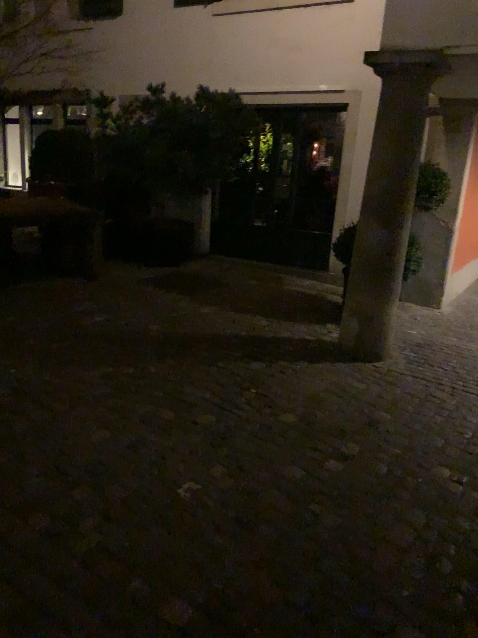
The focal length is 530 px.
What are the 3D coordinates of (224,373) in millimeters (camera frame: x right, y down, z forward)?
(-96, 423, 3615)

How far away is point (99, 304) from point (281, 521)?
3.13 m

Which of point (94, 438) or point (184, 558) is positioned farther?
point (94, 438)

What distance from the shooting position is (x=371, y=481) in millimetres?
2564

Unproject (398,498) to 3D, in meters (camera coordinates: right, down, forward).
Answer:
(0.74, 0.86, 2.45)

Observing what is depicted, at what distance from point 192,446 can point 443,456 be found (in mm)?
1351

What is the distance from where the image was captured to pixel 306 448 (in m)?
2.80

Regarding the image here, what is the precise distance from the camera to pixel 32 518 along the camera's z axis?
2086 millimetres

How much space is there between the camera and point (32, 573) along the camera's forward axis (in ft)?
6.03

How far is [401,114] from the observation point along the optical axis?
12.0 feet

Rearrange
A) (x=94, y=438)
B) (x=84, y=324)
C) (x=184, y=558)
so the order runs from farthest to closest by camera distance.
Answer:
(x=84, y=324) → (x=94, y=438) → (x=184, y=558)

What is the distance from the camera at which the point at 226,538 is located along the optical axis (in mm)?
2084

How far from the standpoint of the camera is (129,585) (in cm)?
182

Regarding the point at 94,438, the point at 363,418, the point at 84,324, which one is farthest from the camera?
the point at 84,324

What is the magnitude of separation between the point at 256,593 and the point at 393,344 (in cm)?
304

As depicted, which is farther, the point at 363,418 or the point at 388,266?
the point at 388,266

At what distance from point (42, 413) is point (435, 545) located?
2.03 meters

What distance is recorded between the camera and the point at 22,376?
10.7 ft

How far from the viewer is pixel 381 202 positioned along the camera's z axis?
3906 millimetres

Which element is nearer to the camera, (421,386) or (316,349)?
(421,386)

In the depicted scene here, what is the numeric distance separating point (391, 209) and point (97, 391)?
2427 mm

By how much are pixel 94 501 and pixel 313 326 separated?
2962 millimetres

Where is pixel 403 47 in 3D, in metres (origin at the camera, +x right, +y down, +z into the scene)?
(1.15, -1.84, 3.68)
